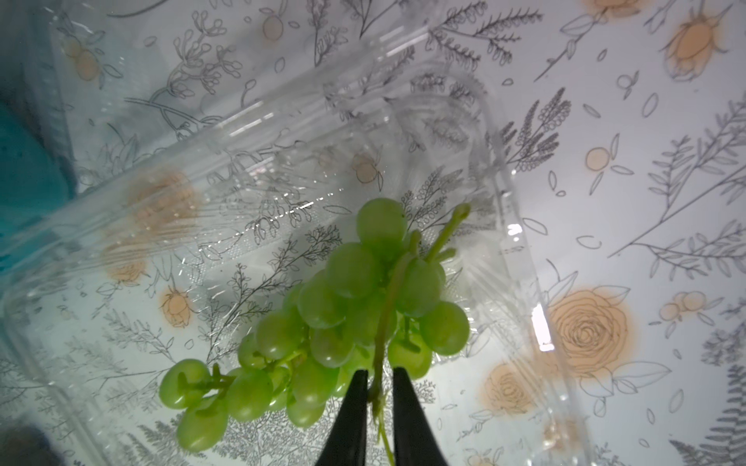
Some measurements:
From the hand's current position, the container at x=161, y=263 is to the left.
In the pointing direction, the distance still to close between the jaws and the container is 0.057 metres.
